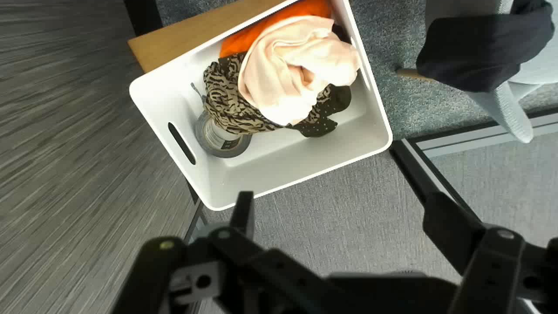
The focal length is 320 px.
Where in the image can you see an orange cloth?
[258,29]

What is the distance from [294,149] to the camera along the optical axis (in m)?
0.723

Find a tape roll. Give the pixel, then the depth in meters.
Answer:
(218,140), 0.734 meters

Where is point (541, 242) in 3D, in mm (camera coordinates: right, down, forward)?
(1373, 442, 1687)

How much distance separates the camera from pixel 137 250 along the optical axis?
3.011 feet

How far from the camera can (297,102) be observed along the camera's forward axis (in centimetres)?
52.0

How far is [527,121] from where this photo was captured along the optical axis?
0.581 meters

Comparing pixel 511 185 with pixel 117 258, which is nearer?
pixel 117 258

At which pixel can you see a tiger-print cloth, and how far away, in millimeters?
(224, 98), 639 millimeters

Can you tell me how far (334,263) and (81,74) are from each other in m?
1.441

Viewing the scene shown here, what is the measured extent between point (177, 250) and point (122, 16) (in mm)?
1118

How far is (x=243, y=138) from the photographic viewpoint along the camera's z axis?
0.697 metres

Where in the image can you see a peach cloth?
[279,73]

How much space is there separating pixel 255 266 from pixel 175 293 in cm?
3.2

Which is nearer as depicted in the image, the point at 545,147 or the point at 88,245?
the point at 88,245

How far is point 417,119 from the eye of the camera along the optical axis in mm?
1419

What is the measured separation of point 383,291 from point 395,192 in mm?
1508

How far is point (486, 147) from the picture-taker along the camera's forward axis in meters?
1.452

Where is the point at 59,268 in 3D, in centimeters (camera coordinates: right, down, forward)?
(-44.9, 22.2, 64.9)

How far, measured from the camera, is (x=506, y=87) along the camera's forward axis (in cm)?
52.1

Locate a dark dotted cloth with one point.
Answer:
(320, 126)

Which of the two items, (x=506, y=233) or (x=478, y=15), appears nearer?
(x=506, y=233)
